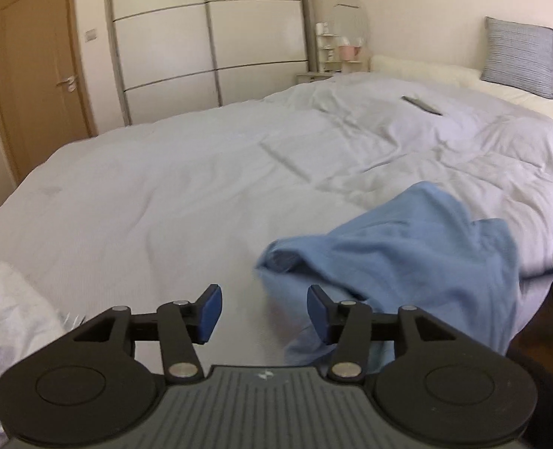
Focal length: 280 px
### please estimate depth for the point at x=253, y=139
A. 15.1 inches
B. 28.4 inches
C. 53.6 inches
B.

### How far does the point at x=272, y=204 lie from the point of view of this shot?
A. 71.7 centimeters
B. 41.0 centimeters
B.

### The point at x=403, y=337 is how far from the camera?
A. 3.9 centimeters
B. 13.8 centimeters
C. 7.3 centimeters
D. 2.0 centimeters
C.

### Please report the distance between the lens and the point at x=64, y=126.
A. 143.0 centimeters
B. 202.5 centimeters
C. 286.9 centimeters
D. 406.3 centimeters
A.

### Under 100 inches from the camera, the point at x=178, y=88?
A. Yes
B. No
A.

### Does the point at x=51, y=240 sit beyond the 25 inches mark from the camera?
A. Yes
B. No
B.

